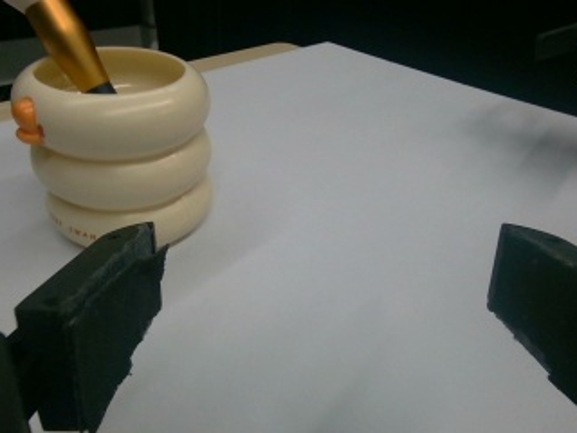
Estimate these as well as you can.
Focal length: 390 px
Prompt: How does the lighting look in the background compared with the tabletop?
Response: The background is very dark, while the tabletop is much brighter.

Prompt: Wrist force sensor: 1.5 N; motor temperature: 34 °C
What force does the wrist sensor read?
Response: 1.5 N

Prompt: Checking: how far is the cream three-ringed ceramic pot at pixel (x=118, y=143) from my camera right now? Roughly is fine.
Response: 19 centimetres

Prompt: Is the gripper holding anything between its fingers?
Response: No, nothing is between them.

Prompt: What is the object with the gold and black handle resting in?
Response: The cream ringed pot

